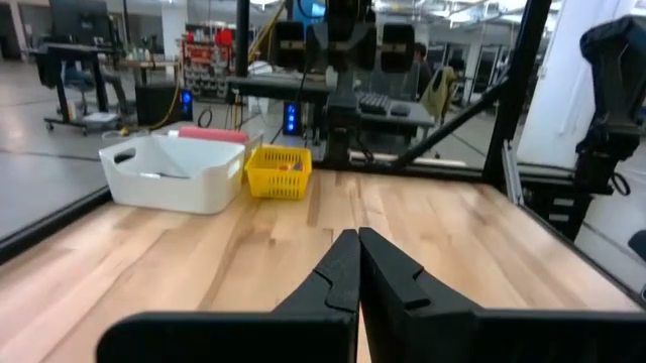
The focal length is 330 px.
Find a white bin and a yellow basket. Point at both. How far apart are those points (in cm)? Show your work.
White bin: at (180, 180), depth: about 47.8 cm
Yellow basket: at (288, 174), depth: about 55.9 cm
Gap across the image: about 15.0 cm
Depth gap = 55.9 - 47.8 = 8.1 cm
Total distance = sqrt(gap across the image^2 + depth gap^2) = sqrt(15.0^2 + 8.1^2) = 17.0 cm
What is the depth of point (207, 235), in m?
0.449
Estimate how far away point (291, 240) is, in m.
0.456
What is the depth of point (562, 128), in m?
3.117
